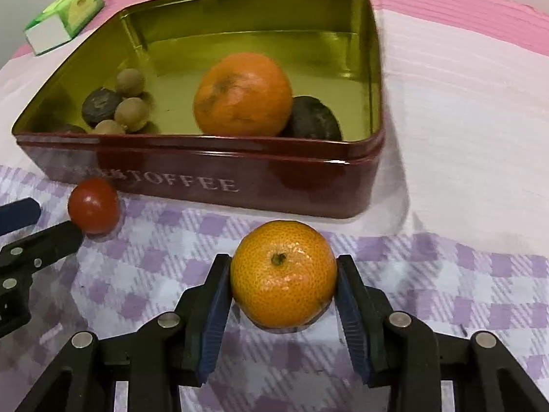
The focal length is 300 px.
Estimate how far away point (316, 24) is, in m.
0.23
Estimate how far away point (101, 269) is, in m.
0.14
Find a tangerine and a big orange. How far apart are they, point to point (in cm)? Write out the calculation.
Tangerine: at (283, 273), depth ≈ 9.8 cm
Big orange: at (242, 95), depth ≈ 10.6 cm
Offset across the image ≈ 6.4 cm
Depth offset = 10.6 - 9.8 = 0.8 cm
Total distance = √(offset across the image² + depth offset²) = √(6.4² + 0.8²) = 6.4 cm
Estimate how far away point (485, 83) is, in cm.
19.0
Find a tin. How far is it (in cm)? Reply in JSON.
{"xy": [197, 172], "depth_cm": 13.0}
